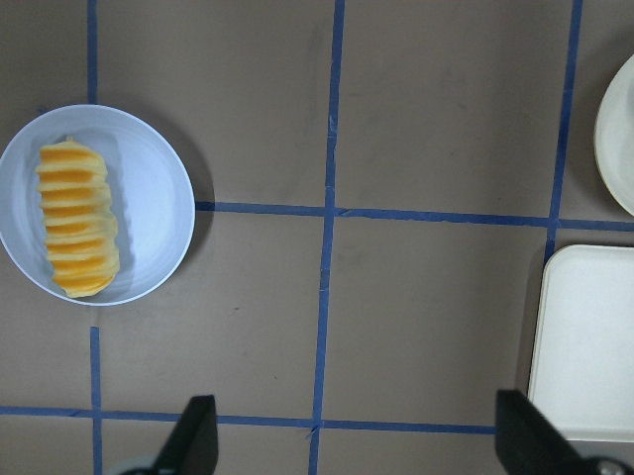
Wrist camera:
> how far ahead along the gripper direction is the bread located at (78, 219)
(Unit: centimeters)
28.4 cm or so.
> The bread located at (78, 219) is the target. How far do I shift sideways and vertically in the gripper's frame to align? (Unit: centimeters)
Move the gripper 24.1 cm left and 4.4 cm up.
